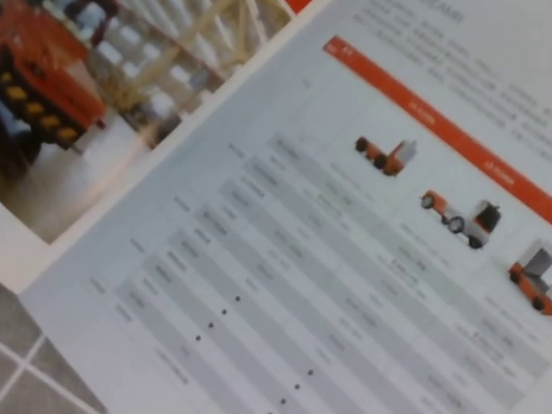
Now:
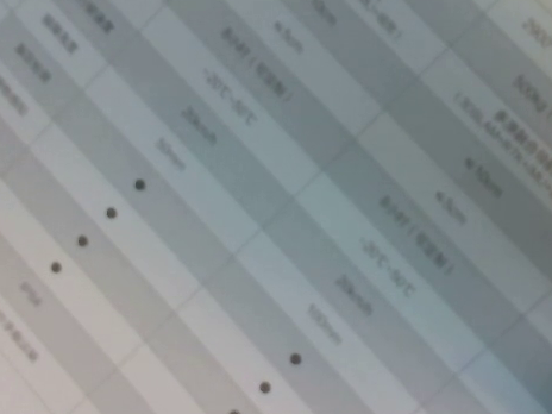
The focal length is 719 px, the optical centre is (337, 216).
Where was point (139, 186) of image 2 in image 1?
[237, 299]
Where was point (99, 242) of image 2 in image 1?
[218, 325]
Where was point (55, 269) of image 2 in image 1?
[197, 339]
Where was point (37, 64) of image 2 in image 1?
[191, 249]
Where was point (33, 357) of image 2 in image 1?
[186, 381]
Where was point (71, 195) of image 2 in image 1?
[206, 306]
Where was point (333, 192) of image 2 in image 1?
[325, 296]
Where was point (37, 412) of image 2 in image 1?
[187, 408]
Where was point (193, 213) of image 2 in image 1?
[262, 310]
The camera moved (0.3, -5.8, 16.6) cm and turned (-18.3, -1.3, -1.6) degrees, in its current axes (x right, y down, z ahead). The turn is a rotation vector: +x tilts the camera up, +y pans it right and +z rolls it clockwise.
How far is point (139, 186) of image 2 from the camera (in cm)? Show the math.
In image 1: (237, 299)
Lens distortion: small
Without the rotation = (237, 299) rotated by (18.3, 1.3, 1.6) degrees = (253, 64)
Shift in y = 64 - 186 = -122 px
Pixels from centre = 64 - 216 = -152 px
Depth = (focal length * move down - pixels from centre * move ahead) / shift = (719 * (-5.8) - (-152) * 16.6) / (-122) = (-4170.2 - (-2523.2)) / (-122) = -1647 / (-122) = 13.5 cm
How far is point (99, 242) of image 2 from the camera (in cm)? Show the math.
In image 1: (218, 325)
Lens distortion: small
Without the rotation = (218, 325) rotated by (18.3, 1.3, 1.6) degrees = (235, 90)
Shift in y = 90 - 242 = -152 px
Pixels from centre = 90 - 216 = -126 px
Depth = (focal length * move down - pixels from centre * move ahead) / shift = (719 * (-5.8) - (-126) * 16.6) / (-152) = (-4170.2 - (-2091.6)) / (-152) = -2078.6 / (-152) = 13.7 cm
